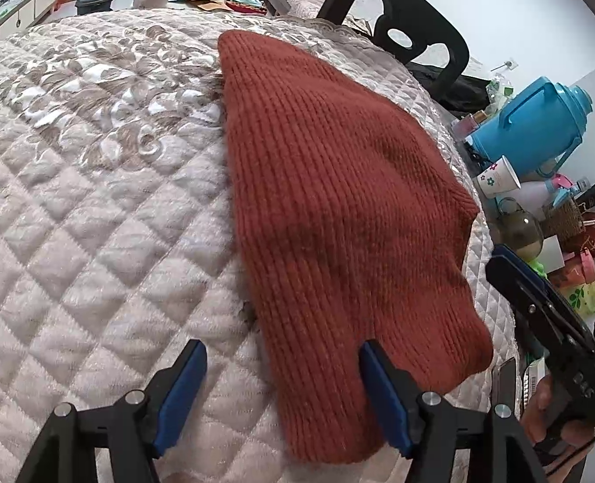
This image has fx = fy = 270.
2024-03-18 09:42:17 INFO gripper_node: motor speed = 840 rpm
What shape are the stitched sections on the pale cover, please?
The stitched sections are diamond-shaped.
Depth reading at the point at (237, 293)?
12.8 centimetres
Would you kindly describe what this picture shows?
A reddish-brown ribbed knit item lies on a shiny quilted cover near black and blue gripper jaws, with a blue jug, a paper cup and other household things in the background.
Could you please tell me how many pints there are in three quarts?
Six pints.
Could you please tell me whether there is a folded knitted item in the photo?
Yes, a ribbed knitted item lies folded on the quilted surface.
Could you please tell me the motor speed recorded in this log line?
The recorded motor speed is 840 rpm.
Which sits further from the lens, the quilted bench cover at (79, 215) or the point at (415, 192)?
the point at (415, 192)
